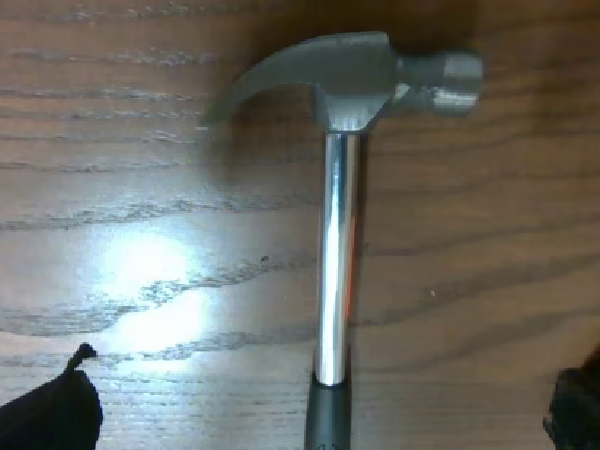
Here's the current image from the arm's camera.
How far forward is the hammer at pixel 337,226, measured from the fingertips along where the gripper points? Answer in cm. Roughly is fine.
5 centimetres

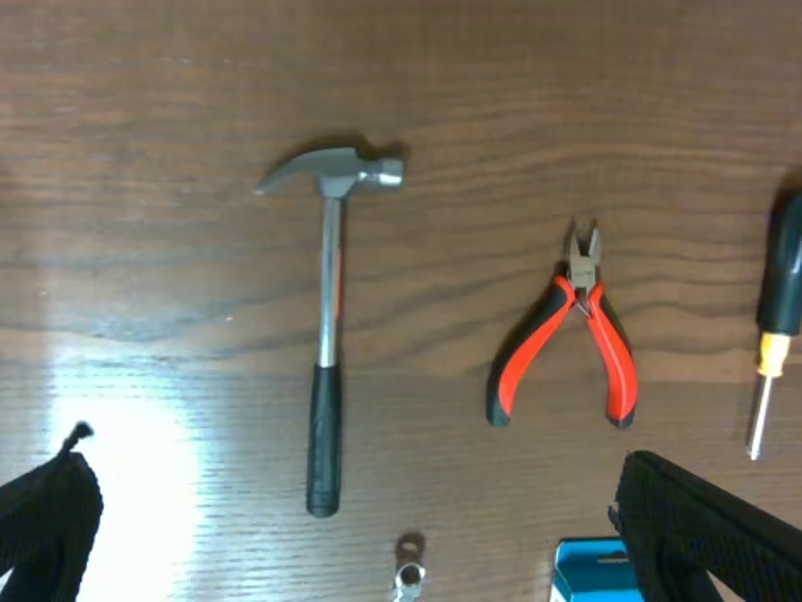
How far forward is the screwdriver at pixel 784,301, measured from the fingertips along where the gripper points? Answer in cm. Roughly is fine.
18 centimetres

